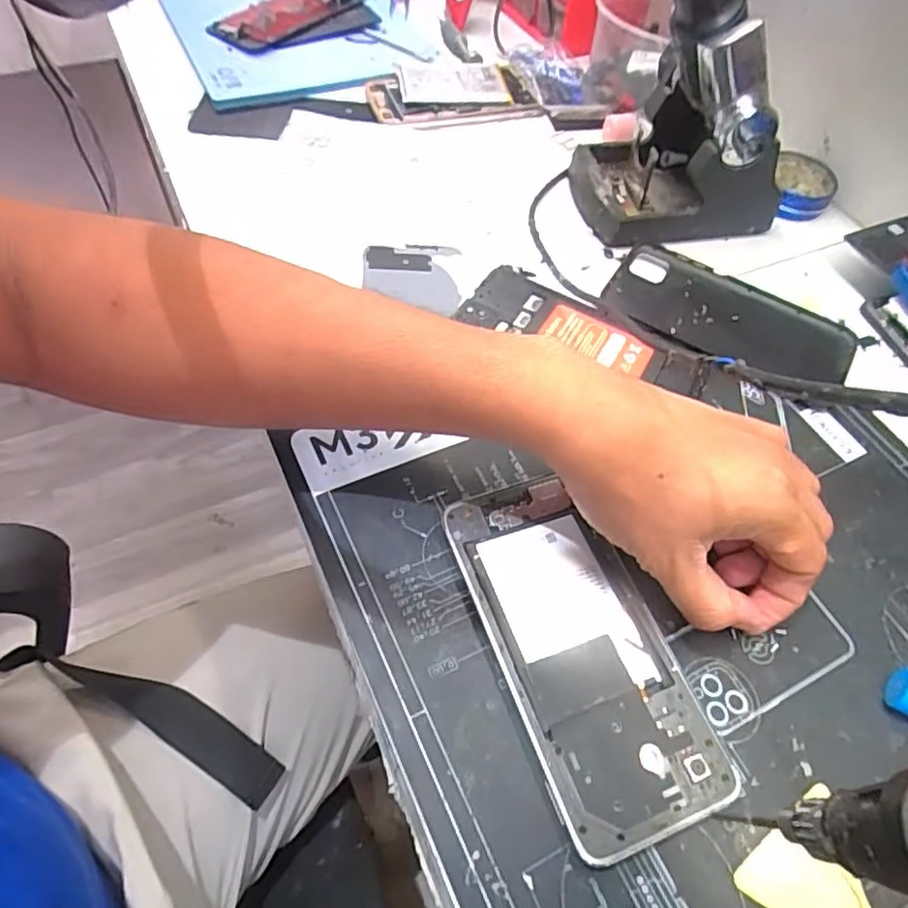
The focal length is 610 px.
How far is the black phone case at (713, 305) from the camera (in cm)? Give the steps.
Edge pixels: (614, 273), (848, 374)
Actual span parallel to the image plane ≈ 17.1 cm
Span in pixels = √((848 − 614)² + (374 − 273)²) = 255 px
Distance = focal length × actual span / span in pixels = 610 × 17.1 / 255 = 40.9 cm
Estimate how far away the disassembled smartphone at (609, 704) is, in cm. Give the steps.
Edge pixels: (491, 497), (664, 840)
Actual span parallel to the image plane ≈ 17.6 cm
Span in pixels = √((664 − 491)² + (840 − 497)²) = 384 px
Distance = focal length × actual span / span in pixels = 610 × 17.6 / 384 = 28.0 cm
